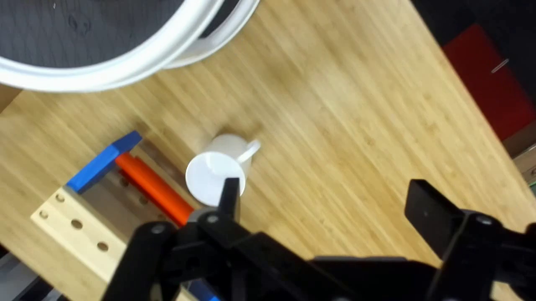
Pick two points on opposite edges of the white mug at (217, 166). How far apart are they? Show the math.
True size: about 6.7 cm
Opposite edges: (193, 158), (246, 177)
Size in the image = sqrt((246 - 193)^2 + (177 - 158)^2) = 56 px
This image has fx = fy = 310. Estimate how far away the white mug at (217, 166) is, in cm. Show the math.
Distance from the camera = focal length * true size / size in the image = 310 * 6.7 / 56 = 37.1 cm
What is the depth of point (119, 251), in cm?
38.0
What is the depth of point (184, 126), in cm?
44.3
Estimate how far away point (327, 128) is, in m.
0.424
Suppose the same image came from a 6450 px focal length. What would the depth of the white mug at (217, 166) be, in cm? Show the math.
Distance from the camera = focal length * true size / size in the image = 6450 * 6.7 / 56 = 771.7 cm
